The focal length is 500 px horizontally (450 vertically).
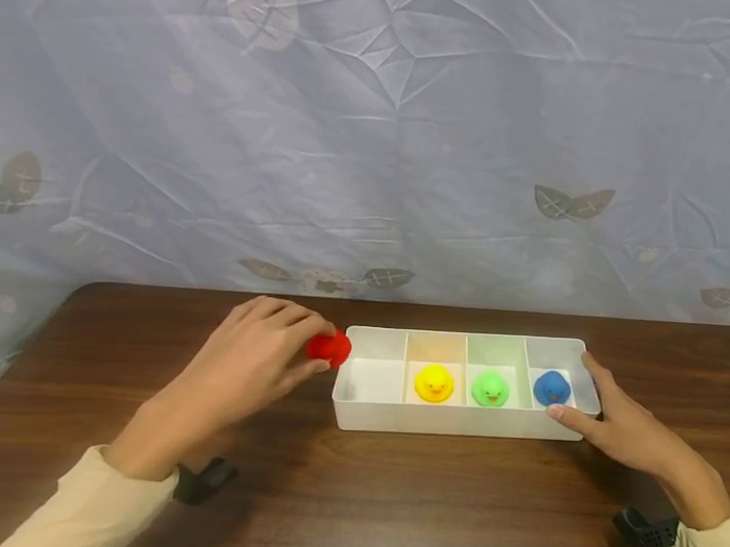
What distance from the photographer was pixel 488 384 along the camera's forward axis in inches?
22.77

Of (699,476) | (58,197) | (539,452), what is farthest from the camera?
(58,197)

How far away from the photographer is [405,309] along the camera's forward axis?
2.468 ft

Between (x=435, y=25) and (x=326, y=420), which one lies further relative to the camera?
(x=326, y=420)

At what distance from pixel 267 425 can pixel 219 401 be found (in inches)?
7.98

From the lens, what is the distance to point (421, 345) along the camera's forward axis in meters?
0.603

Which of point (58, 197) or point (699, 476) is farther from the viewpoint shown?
point (58, 197)

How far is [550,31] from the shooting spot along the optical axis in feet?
1.339

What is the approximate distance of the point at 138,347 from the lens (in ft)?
2.288

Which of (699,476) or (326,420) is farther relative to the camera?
(326,420)

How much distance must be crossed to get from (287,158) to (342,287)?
23.1 centimetres

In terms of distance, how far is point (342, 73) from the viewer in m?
0.471

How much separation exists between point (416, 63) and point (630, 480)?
518 millimetres

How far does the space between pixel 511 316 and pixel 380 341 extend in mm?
228

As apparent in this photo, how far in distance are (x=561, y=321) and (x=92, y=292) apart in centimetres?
67.8

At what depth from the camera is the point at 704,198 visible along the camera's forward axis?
518 millimetres

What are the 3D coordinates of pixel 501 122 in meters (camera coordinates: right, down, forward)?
(0.132, -0.161, 0.485)

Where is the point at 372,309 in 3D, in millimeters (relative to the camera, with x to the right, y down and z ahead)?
(11, 59, 746)

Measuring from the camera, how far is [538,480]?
506mm

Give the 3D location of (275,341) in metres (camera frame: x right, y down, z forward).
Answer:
(-0.073, 0.063, 0.428)

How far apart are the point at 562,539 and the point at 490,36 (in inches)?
20.56

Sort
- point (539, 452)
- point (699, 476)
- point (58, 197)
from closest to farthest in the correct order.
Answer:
point (699, 476), point (539, 452), point (58, 197)

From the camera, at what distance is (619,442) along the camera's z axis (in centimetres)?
43.9
